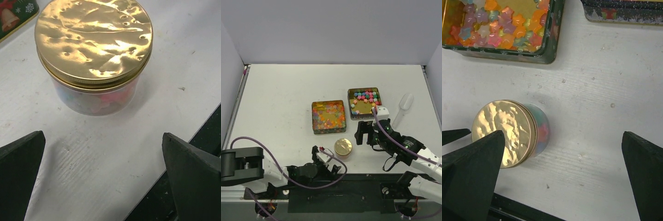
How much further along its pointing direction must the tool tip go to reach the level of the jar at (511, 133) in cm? 4.8cm
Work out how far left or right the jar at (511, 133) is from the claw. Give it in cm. left by 6.2cm
